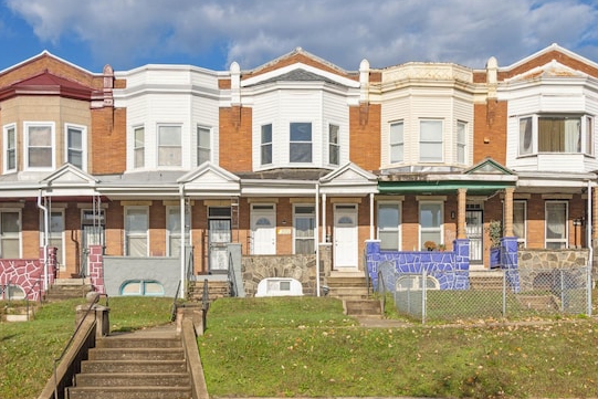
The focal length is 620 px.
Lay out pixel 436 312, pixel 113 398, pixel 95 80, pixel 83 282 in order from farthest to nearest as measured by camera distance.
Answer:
1. pixel 95 80
2. pixel 83 282
3. pixel 436 312
4. pixel 113 398

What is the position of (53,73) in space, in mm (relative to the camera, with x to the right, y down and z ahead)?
(-9239, -4742, 23257)

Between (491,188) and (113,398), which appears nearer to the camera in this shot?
(113,398)

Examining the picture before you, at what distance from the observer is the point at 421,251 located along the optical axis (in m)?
20.2

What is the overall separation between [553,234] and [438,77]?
284 inches

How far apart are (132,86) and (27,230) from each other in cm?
643

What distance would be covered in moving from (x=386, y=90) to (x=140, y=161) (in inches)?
370

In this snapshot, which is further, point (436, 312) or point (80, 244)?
point (80, 244)

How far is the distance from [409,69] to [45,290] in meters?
14.6

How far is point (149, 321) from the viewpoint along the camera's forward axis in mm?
15589

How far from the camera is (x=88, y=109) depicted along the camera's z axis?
2281 centimetres

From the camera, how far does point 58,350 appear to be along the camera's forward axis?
11.3m

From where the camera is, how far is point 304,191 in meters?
20.4

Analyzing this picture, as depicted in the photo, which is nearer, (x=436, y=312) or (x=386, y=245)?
(x=436, y=312)

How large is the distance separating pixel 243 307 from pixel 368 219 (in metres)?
7.09

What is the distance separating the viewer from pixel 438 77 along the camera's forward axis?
22608 millimetres

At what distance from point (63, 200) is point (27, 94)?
13.1 feet

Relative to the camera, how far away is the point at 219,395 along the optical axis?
33.2 feet

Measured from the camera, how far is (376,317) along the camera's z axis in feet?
52.8

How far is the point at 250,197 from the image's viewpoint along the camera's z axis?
21873 mm

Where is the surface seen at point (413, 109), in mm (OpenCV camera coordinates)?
(4147, -3229, 22478)

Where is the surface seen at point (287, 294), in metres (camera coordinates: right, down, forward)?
(-0.36, 3.05, 19.82)

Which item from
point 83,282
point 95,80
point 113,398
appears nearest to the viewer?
point 113,398
